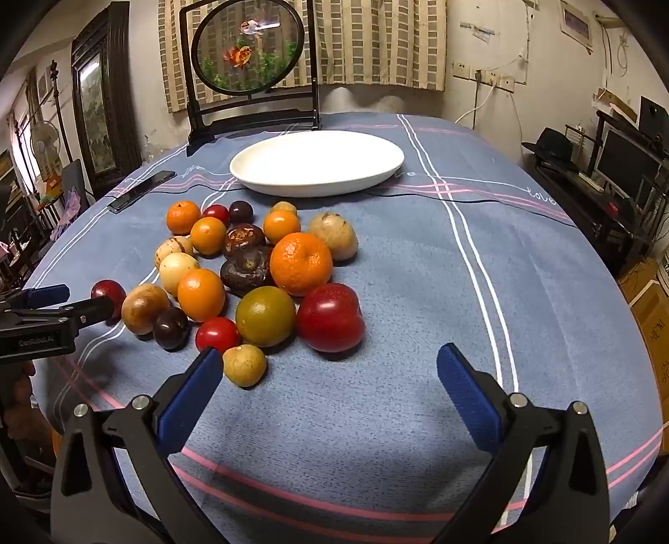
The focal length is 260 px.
**Reading the image line by line, starting at the top like a page of text, which of the small tan fruit at column 245, row 365 or the wrinkled brown fruits at column 247, row 268 comes earlier?**
The wrinkled brown fruits

**Scanning the photo from top to bottom, do you reach the mandarin at column 301, row 263 after the small tan fruit at column 245, row 365?**
No

